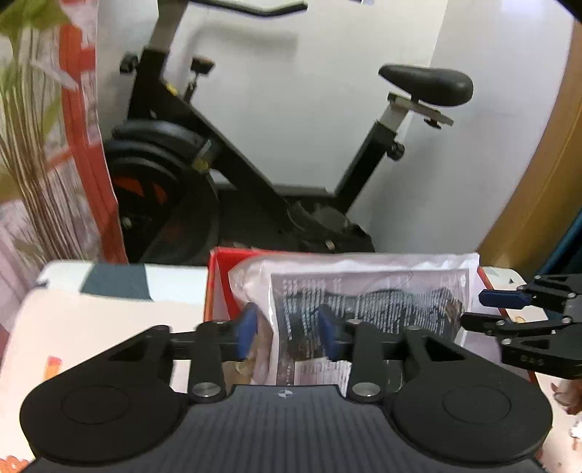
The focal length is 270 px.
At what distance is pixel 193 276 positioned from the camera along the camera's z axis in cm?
34.3

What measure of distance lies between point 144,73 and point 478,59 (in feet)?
2.844

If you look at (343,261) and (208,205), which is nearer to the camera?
(343,261)

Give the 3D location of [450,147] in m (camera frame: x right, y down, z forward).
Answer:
(0.488, -0.290, 0.669)

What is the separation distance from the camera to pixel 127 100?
0.688m

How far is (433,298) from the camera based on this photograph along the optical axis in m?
0.186

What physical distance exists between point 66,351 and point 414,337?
33.6cm

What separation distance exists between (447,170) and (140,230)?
912 millimetres

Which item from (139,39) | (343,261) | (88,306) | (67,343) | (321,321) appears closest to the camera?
(321,321)

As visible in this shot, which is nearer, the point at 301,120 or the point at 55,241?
the point at 55,241

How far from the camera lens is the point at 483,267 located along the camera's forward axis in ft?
1.623

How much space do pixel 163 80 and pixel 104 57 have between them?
40.4 centimetres

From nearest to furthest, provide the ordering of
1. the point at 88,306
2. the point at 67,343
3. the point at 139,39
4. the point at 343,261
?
the point at 343,261 < the point at 67,343 < the point at 88,306 < the point at 139,39

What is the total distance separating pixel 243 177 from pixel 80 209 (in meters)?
0.405

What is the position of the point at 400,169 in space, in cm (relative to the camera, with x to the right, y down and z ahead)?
(43.0, -28.9, 94.2)

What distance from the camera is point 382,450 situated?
0.127 feet

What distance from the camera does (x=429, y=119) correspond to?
1.988 ft

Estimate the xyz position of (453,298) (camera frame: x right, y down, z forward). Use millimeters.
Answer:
(140, 45, 196)

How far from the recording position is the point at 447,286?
19.1cm

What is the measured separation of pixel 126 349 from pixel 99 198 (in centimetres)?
50.2

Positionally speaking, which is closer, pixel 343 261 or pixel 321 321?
pixel 321 321

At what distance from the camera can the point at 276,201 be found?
2.333 feet

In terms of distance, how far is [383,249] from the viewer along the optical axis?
41.48 inches
